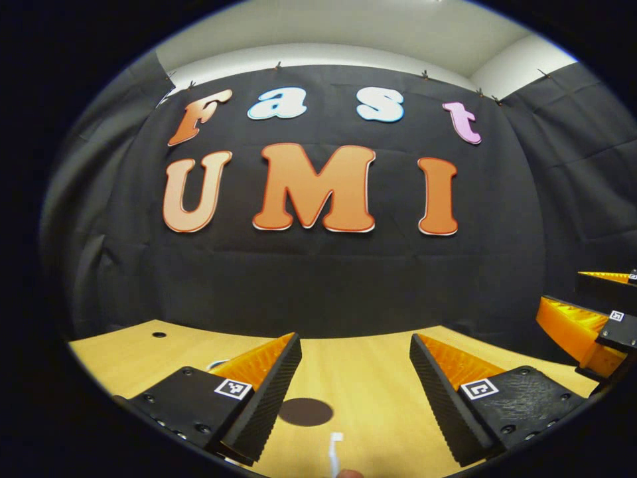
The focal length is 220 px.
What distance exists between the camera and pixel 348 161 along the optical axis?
734 millimetres

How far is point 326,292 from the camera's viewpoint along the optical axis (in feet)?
2.316

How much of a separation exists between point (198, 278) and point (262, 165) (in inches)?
20.75

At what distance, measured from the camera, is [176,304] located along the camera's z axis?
0.695 m

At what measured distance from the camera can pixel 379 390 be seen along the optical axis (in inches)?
11.31

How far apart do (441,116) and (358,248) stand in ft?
2.860

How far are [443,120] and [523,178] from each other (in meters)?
0.505

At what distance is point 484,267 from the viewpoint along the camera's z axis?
67.5 cm

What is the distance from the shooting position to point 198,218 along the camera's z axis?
0.709m

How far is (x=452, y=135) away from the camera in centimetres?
74.8

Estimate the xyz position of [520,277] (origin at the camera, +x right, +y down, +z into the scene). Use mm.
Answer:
(842, 183, 577)

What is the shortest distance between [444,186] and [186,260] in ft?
3.530

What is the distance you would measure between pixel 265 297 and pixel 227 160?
596 mm

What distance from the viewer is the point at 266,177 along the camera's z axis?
0.720 metres

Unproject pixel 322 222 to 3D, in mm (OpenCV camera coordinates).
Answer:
(11, -65, 717)

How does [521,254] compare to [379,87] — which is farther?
[379,87]

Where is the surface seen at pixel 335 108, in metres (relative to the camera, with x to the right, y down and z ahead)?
(0.049, -0.655, 0.775)

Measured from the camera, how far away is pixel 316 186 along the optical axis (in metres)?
0.718

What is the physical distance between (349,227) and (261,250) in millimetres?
315
